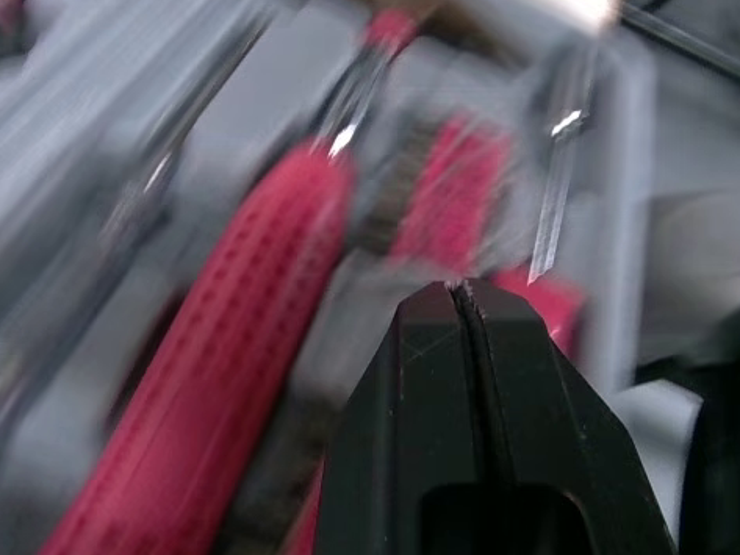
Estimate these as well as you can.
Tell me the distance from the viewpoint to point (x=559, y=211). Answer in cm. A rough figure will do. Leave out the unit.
15

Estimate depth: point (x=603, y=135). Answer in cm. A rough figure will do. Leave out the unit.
17

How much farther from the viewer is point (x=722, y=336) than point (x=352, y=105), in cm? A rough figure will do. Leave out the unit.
12

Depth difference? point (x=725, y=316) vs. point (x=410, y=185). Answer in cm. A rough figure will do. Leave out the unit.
13

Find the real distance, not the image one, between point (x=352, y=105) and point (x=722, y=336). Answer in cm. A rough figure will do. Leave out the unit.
22

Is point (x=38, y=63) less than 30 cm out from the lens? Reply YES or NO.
YES

